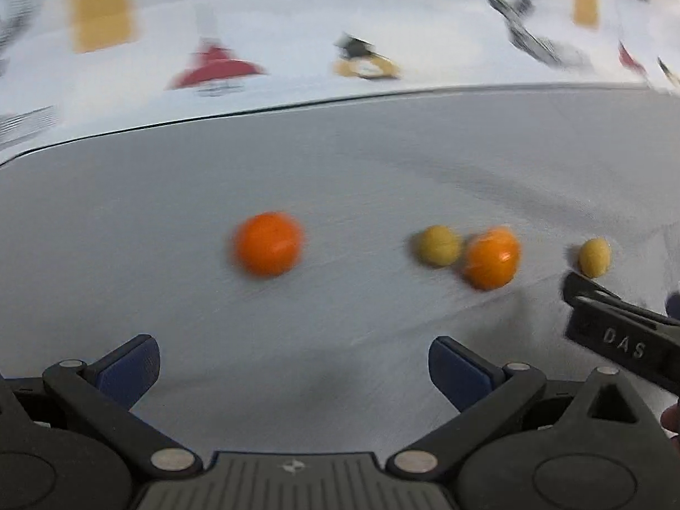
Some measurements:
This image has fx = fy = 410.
the round orange at 269,238_width ... 1.5 inches
